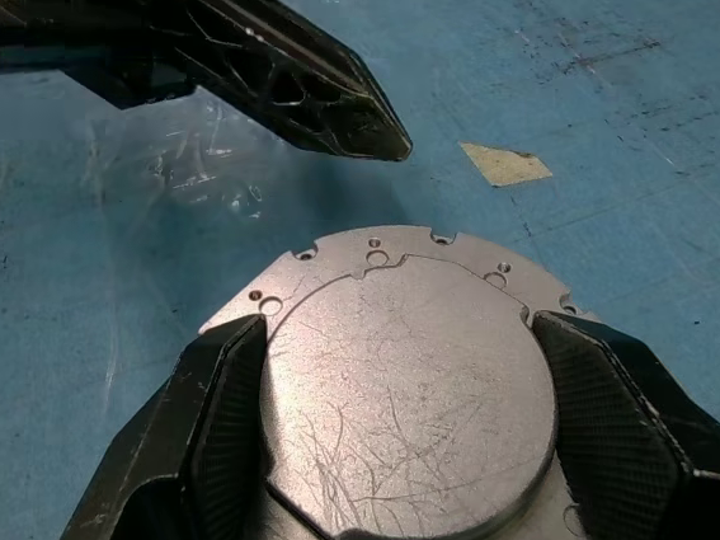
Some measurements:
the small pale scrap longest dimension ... 28 mm
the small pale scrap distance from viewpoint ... 189 mm
